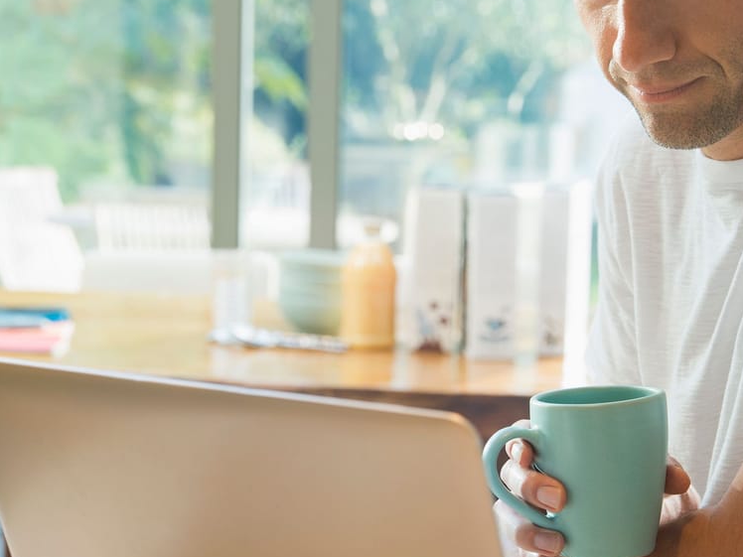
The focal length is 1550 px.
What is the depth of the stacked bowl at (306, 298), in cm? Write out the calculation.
Endpoints: (311, 249), (311, 334)
Real size ≈ 14.0 cm
Apparent size = 334 - 249 = 85 px
Depth = focal length × real size / apparent size = 1550 × 14.0 / 85 = 255.3 cm
